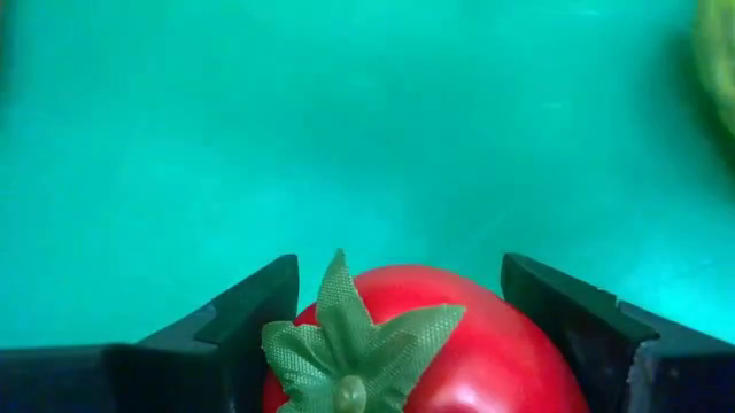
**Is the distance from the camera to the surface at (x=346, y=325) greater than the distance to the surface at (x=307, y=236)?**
No

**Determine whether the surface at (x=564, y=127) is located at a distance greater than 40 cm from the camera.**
No

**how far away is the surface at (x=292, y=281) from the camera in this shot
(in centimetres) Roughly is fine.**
The surface at (x=292, y=281) sits 10 cm from the camera.

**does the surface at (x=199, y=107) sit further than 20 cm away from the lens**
Yes

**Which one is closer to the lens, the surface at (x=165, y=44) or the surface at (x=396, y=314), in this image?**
Of the surface at (x=165, y=44) and the surface at (x=396, y=314), nearest the camera position is the surface at (x=396, y=314).

